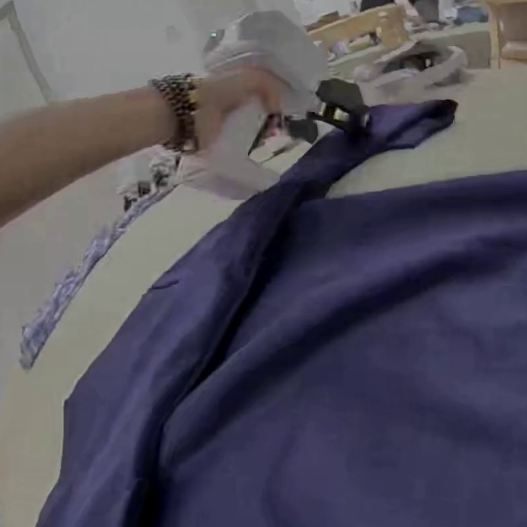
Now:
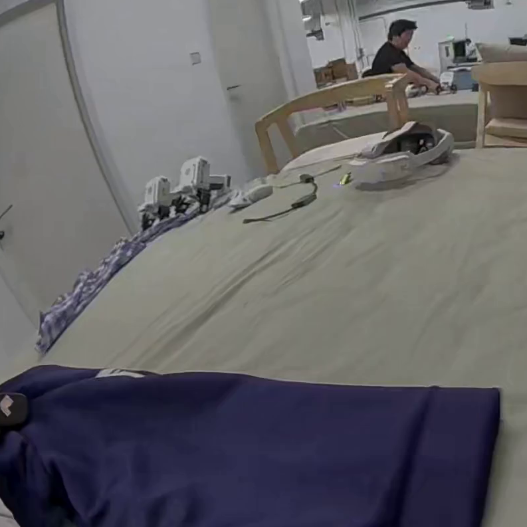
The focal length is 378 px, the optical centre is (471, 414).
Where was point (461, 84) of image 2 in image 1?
[467, 18]
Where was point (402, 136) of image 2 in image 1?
[403, 56]
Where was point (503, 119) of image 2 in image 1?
[520, 42]
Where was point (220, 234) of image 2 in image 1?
[194, 200]
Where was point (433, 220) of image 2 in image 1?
[453, 140]
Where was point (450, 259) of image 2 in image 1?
hidden
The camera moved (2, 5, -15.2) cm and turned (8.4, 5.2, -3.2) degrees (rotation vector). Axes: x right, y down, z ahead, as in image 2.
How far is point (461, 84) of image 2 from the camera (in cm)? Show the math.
In image 1: (467, 18)
Lens distortion: too large to triangulate
Depth ~ 212.4 cm
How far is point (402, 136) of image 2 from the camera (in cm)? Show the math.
In image 1: (403, 56)
Lens distortion: too large to triangulate
Depth ~ 68.4 cm
